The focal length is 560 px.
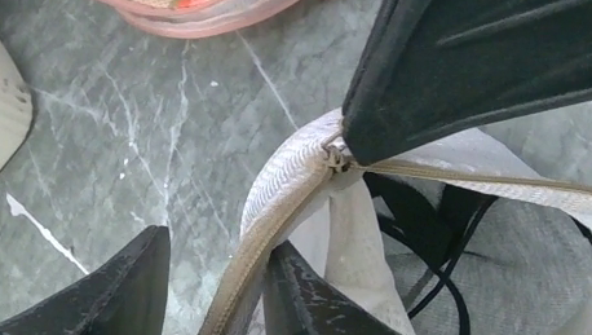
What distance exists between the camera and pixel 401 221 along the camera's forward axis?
0.332 metres

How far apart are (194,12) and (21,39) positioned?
0.175 metres

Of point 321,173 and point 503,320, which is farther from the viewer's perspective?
point 503,320

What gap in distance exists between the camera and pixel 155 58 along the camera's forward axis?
40.7 centimetres

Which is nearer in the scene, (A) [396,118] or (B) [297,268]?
(B) [297,268]

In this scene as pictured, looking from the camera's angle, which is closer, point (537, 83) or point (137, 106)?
point (537, 83)

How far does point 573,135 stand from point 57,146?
1.146ft

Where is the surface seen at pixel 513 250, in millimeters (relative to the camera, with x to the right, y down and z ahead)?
(121, 47, 327)

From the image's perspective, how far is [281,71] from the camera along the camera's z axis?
38.6 centimetres

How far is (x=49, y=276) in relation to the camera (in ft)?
1.275

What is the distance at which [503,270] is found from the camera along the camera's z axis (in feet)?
1.068

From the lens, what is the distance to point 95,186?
396 millimetres

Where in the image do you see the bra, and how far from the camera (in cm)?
[432, 242], 33.0 cm

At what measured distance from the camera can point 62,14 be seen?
43.2cm

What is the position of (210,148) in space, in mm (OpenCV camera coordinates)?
(-60, -13, 385)

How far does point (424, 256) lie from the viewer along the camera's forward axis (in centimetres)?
33.0

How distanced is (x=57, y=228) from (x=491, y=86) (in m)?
0.347

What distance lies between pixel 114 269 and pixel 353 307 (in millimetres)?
46
